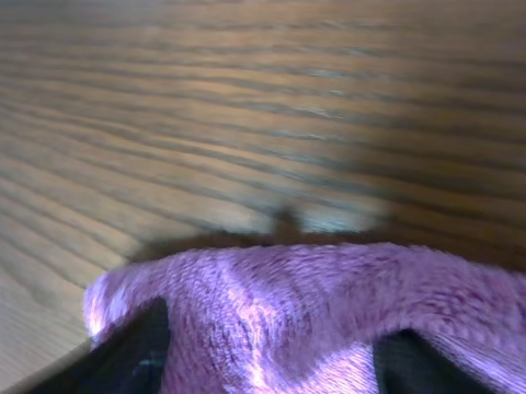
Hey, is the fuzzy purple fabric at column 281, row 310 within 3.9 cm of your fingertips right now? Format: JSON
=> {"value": true}
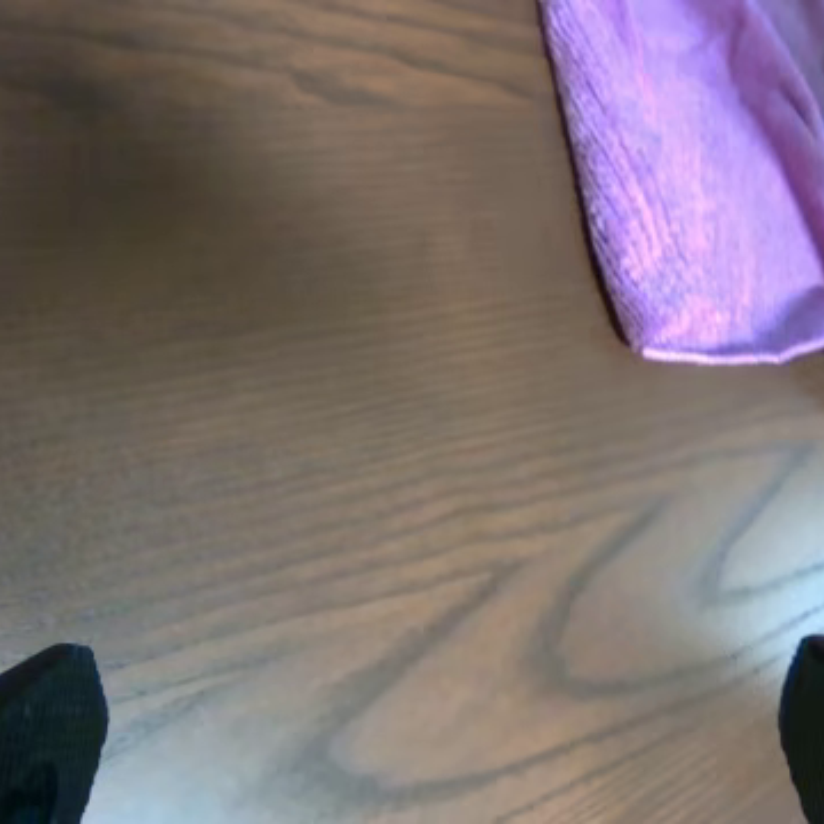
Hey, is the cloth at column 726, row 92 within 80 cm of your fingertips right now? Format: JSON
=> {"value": true}
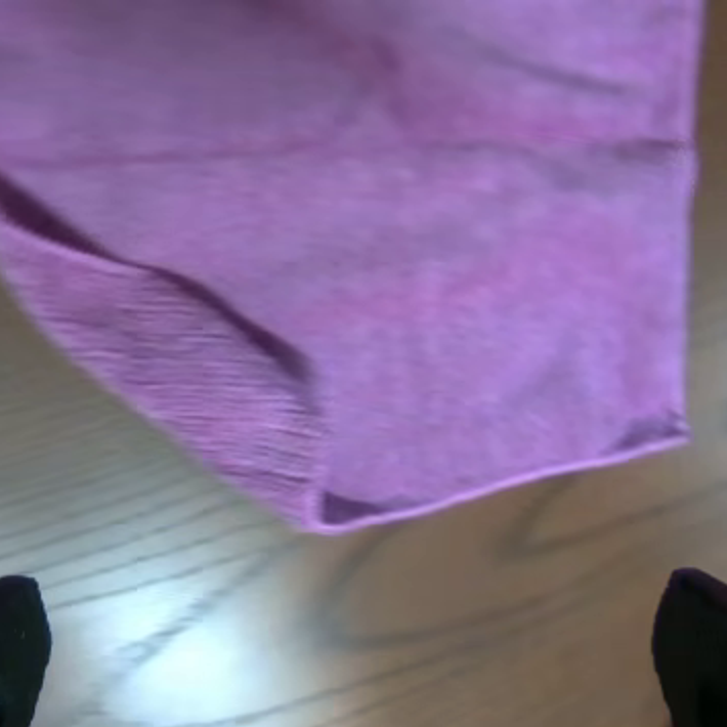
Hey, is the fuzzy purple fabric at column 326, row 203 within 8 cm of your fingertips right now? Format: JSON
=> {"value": false}
